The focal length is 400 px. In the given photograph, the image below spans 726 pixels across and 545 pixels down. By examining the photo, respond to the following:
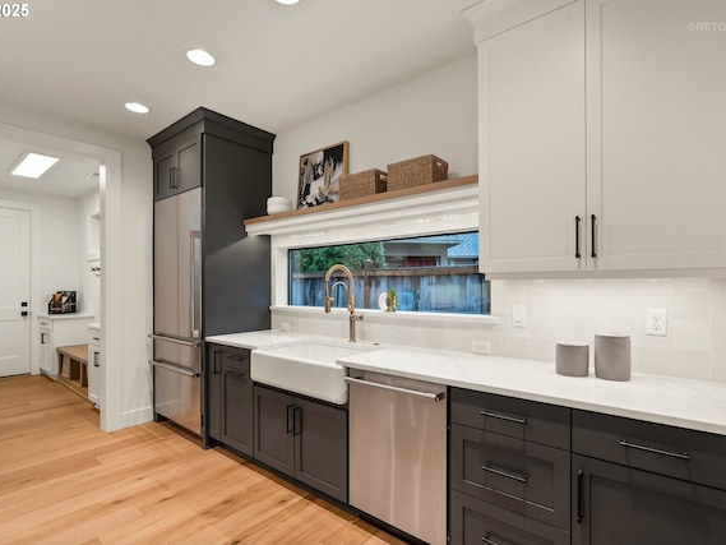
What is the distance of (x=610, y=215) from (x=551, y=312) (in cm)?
62

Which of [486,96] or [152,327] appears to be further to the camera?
[152,327]

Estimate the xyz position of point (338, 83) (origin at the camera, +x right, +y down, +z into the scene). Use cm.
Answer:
(-16, -125, 268)

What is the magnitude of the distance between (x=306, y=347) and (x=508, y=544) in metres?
1.82

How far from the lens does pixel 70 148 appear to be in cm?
338

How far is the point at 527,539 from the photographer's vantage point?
1493 millimetres

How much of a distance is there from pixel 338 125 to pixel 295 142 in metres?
0.51

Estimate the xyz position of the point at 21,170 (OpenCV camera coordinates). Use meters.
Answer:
(-3.95, -1.18, 4.85)

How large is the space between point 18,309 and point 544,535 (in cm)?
703

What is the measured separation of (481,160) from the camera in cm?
189

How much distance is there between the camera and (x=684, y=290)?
1.63 metres

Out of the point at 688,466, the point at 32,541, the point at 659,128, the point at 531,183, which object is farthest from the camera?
the point at 32,541

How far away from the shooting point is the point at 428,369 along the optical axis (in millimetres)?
1859

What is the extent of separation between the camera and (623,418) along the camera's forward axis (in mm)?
1274

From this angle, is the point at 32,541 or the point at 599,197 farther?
the point at 32,541

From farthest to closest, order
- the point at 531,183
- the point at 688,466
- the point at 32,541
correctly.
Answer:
the point at 32,541 > the point at 531,183 > the point at 688,466

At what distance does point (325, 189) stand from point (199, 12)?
139 centimetres

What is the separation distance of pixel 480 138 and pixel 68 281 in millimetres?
6714

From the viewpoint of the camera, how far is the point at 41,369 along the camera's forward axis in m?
5.92

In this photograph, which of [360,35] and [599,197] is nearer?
[599,197]

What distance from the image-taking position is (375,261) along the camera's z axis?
3.00 meters

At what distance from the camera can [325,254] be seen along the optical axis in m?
3.37

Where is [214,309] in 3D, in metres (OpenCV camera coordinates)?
(-1.15, 0.29, 3.21)
